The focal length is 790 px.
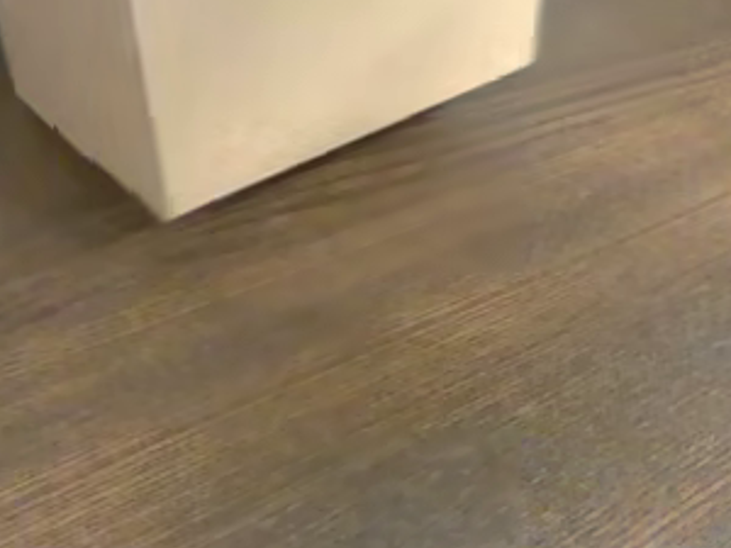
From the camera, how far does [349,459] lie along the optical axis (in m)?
0.253

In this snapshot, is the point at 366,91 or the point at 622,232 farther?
the point at 622,232

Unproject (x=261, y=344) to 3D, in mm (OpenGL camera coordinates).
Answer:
(-36, -24, -278)

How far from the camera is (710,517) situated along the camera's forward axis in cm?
25.8

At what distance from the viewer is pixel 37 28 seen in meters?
0.284

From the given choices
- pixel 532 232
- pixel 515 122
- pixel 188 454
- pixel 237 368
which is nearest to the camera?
pixel 188 454

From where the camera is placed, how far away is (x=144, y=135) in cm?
26.3

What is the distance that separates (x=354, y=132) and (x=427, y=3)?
5.8 centimetres

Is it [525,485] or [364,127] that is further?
[364,127]

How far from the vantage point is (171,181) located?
272 millimetres

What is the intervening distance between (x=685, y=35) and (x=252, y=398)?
14.22 inches

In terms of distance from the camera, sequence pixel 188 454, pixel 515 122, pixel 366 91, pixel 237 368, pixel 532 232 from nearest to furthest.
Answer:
pixel 188 454
pixel 237 368
pixel 366 91
pixel 532 232
pixel 515 122

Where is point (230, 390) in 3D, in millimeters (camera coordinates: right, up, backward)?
(-45, -38, -263)

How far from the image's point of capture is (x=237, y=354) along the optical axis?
0.273 meters

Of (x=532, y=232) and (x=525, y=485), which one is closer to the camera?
(x=525, y=485)

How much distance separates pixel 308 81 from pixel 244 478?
14.1cm

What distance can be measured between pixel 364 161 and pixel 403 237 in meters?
0.047

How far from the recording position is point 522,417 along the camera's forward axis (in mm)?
273

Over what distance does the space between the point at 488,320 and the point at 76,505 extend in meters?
0.155

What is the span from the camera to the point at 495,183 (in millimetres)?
353

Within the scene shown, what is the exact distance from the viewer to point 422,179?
347 mm

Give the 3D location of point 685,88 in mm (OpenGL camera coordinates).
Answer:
(175, 101, -428)

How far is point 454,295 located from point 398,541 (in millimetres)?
101
